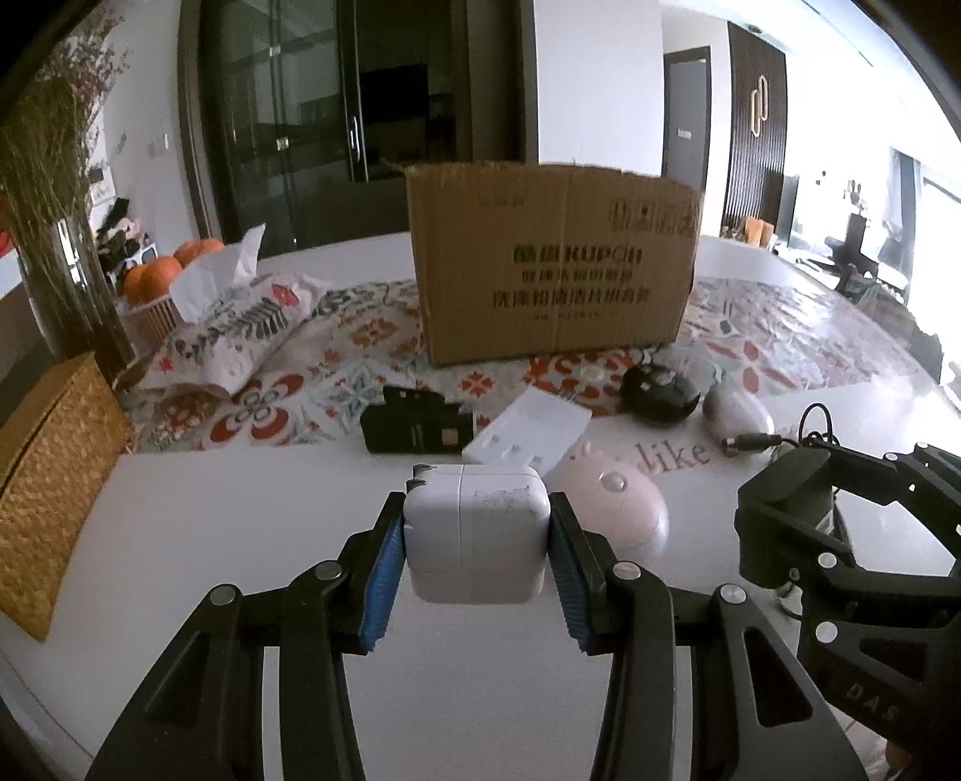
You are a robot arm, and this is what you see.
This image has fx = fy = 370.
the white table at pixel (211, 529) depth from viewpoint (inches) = 7.2
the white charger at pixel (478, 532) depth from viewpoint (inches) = 3.9
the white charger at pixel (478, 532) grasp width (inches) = 1.6
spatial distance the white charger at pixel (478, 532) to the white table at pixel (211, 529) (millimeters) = 194
